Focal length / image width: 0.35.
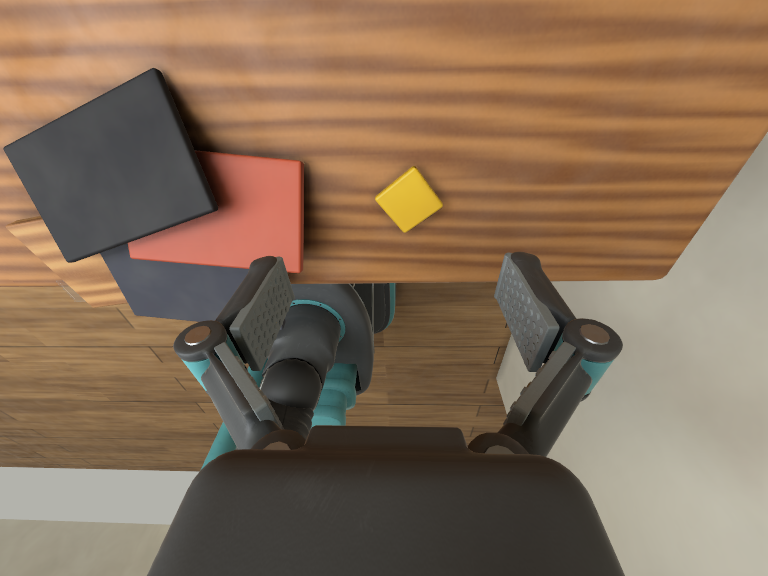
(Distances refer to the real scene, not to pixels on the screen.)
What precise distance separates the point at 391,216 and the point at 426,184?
0.107 ft

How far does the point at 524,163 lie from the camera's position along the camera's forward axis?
19.1 cm

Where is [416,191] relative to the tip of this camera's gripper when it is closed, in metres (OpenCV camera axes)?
(0.018, -0.059, 0.062)

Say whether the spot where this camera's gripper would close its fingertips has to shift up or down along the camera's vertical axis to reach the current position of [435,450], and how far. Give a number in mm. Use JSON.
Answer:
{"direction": "down", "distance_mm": 37}

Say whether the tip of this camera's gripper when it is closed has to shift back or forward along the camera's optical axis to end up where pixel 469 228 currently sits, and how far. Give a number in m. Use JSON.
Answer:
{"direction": "forward", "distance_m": 0.085}

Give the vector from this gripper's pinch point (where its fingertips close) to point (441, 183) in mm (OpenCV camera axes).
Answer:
(35, -65, 64)

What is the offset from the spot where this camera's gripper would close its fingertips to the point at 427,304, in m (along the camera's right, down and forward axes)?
(0.176, 0.074, 1.076)

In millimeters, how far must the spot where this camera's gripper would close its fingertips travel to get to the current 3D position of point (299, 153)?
115

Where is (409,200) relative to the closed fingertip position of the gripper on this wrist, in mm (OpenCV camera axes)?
(14, -54, 66)

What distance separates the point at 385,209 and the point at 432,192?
3.4cm

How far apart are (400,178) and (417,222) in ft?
0.111

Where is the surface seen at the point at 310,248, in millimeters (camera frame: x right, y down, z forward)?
(-59, -32, 237)

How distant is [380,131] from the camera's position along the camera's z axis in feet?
0.596

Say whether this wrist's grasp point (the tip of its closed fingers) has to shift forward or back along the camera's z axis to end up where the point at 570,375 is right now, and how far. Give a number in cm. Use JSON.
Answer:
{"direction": "back", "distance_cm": 5.6}

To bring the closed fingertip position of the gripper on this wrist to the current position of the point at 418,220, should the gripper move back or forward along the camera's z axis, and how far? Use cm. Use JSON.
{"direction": "forward", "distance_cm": 7.6}

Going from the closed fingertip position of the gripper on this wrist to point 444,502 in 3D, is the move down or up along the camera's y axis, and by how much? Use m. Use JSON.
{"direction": "down", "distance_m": 0.040}

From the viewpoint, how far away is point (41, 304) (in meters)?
1.290

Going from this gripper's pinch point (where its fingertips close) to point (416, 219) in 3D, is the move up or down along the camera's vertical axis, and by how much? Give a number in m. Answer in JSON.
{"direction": "up", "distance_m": 0.043}

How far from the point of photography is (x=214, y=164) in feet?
0.615

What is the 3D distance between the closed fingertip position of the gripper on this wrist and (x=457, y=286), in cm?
105.0
